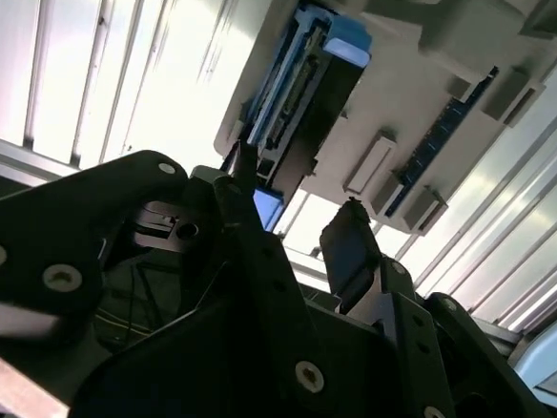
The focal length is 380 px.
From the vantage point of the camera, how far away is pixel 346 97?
0.150m

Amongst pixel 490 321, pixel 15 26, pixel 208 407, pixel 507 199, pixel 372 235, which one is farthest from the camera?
pixel 490 321

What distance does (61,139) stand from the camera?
1.045 feet

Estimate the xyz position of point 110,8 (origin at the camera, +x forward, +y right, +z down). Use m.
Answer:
(0.269, -0.121, -0.145)

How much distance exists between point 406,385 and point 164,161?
0.262 ft

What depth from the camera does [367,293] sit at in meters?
0.115

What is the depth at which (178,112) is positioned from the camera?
309 millimetres

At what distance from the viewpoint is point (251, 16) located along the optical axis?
274mm

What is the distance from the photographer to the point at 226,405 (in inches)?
2.42

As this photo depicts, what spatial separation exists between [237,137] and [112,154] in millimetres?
118

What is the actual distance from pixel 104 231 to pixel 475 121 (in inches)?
12.31

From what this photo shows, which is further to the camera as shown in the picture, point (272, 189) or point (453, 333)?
point (272, 189)

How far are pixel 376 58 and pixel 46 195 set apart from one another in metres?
0.262

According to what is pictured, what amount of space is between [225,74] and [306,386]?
0.273 m

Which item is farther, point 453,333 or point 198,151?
point 198,151

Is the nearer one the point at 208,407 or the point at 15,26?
the point at 208,407

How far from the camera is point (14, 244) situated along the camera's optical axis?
0.062m

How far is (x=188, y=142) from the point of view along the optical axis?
323mm

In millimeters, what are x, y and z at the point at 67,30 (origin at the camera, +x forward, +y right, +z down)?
(276, -156, -132)

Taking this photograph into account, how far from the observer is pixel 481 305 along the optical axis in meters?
0.425

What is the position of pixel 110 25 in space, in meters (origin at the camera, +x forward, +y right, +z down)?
(0.275, -0.124, -0.135)

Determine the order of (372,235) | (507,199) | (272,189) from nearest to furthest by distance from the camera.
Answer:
(372,235) → (272,189) → (507,199)

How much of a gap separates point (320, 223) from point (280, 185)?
203mm
